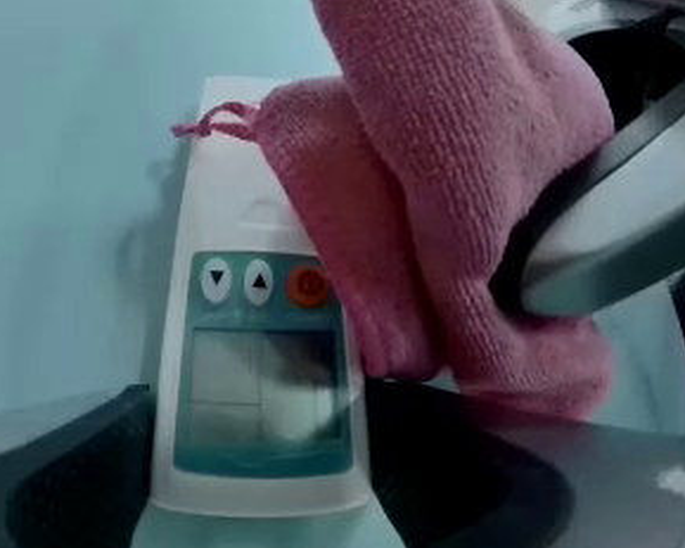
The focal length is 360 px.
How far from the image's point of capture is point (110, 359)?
0.307 ft

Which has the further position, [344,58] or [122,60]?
[122,60]

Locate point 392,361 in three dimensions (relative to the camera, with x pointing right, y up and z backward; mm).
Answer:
(14, -24, -98)

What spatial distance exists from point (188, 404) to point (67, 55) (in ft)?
0.628

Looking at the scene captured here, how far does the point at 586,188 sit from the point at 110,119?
0.569 ft

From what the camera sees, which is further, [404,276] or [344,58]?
[404,276]

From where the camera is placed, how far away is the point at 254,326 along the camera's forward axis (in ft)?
0.297

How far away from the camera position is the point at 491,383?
99 mm

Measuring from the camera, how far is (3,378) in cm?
8.0

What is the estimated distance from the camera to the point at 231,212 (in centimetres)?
10.0

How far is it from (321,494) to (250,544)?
3.2 cm

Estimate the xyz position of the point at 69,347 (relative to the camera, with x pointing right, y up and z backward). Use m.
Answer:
(-0.082, -0.026, -0.090)

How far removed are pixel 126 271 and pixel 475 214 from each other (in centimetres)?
10.4

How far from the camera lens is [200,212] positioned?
0.323ft

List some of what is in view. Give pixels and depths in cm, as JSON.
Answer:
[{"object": "remote control", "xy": [266, 330], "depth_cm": 9.1}]

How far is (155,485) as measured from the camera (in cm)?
6.9

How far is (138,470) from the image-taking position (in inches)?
2.56

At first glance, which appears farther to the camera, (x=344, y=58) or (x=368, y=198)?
(x=368, y=198)
